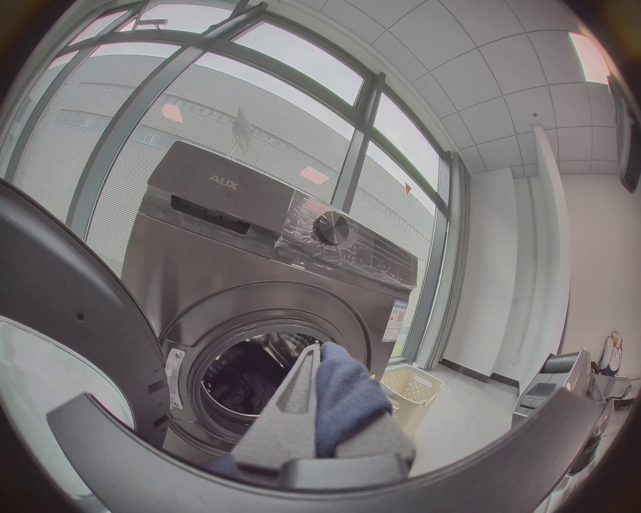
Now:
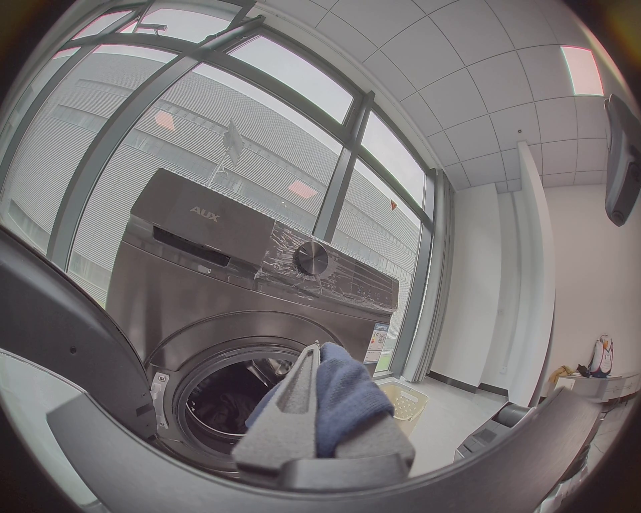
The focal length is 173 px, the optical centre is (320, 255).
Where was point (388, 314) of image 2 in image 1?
[407, 290]
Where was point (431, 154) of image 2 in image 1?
[445, 137]
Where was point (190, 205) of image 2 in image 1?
[208, 174]
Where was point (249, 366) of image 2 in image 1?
[266, 346]
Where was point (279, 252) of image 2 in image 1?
[300, 220]
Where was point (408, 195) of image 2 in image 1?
[422, 178]
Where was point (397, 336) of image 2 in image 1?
[411, 322]
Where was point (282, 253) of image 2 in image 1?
[303, 222]
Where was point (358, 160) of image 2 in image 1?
[371, 143]
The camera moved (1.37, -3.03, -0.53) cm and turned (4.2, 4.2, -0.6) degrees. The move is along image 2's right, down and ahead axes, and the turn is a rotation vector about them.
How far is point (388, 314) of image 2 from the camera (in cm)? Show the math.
Same point in image 1: (407, 290)
Lens distortion: too large to triangulate
Estimated depth ≈ 42.1 cm
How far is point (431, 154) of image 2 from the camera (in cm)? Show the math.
Same point in image 1: (445, 137)
Lens distortion: too large to triangulate
Estimated depth ≈ 196.3 cm
